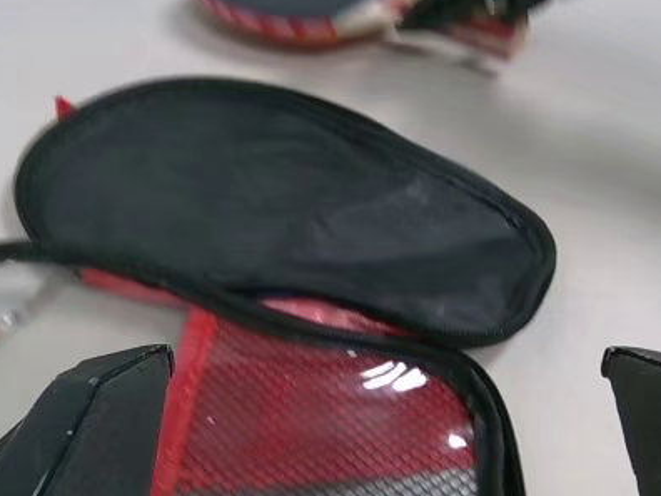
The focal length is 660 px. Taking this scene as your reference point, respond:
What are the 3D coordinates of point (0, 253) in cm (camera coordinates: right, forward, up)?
(-14.0, 28.1, -0.2)

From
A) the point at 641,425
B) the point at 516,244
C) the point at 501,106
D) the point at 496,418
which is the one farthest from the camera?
the point at 501,106

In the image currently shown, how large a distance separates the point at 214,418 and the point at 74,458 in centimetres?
16.2

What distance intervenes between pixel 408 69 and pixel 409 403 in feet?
0.822

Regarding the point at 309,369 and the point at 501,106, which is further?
the point at 501,106

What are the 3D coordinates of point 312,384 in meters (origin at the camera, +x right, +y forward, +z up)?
(-0.006, 0.235, -0.050)

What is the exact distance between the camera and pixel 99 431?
2.81 inches

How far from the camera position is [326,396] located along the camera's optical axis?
232mm

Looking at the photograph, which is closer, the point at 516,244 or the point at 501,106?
the point at 516,244

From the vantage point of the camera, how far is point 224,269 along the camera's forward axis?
27.4cm

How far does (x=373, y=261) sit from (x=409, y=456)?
0.291 ft

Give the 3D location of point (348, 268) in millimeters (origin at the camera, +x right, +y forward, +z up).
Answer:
(7, 273, -9)

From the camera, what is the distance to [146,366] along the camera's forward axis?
0.092 m

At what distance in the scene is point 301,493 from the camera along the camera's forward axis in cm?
20.3

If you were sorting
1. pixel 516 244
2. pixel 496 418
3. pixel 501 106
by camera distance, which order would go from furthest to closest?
pixel 501 106, pixel 516 244, pixel 496 418

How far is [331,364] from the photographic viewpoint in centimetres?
24.1

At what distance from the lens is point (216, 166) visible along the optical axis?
0.333m

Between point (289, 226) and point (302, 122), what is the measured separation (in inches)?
3.65

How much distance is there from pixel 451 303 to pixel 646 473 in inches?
6.81

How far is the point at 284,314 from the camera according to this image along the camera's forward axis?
0.831 ft

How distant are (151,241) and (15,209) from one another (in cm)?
7.9

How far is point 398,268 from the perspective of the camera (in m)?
0.275

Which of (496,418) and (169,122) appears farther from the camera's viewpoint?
(169,122)
